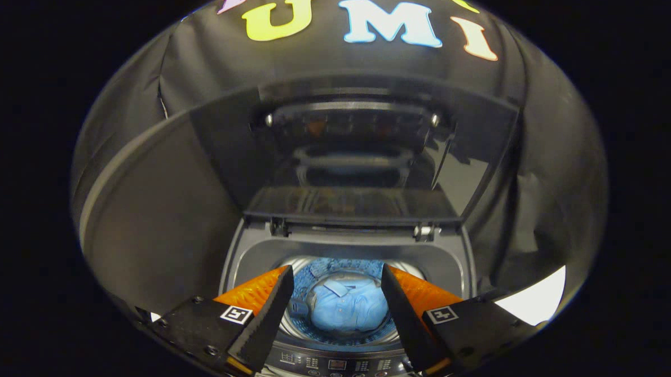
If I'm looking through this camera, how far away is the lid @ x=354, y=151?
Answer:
Approximately 192 mm
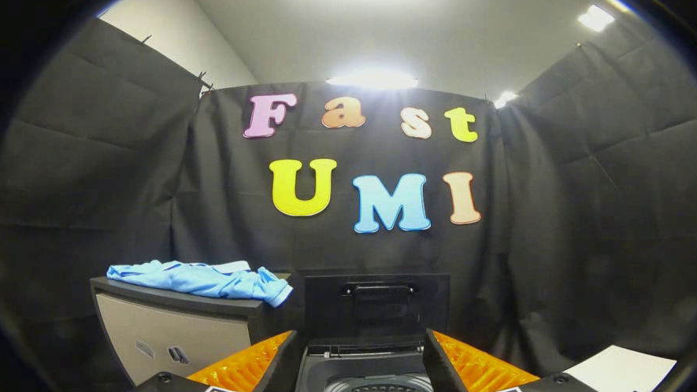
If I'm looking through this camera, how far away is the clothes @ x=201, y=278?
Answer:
Approximately 350 mm
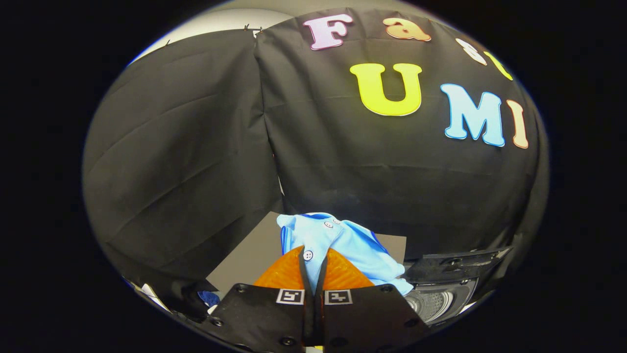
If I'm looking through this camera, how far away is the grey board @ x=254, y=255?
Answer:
Approximately 327 mm
